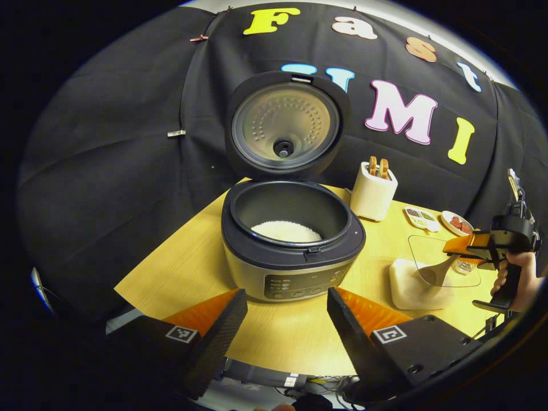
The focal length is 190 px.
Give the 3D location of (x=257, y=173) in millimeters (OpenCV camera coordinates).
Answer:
(-34, -76, 373)

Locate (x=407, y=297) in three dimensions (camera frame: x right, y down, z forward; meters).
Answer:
(0.255, 0.205, 0.239)

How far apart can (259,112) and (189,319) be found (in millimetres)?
337

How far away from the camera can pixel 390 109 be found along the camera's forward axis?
0.575 meters

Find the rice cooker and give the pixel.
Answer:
[292, 240]

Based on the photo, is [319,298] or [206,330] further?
[319,298]

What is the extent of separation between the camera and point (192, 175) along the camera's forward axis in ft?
2.883

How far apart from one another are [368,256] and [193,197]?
0.885 metres

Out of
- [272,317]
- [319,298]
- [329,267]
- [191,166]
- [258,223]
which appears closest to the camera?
[329,267]

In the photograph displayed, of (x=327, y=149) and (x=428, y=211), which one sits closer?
(x=327, y=149)

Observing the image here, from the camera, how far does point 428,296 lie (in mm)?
222

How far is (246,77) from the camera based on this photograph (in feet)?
2.125

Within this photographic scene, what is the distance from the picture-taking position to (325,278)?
23.6cm

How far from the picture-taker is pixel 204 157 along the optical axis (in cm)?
85.9

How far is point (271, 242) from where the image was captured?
22.9 cm

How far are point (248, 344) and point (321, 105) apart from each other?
47.6cm

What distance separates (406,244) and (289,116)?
1.701 feet

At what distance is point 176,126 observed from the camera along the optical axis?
735 millimetres
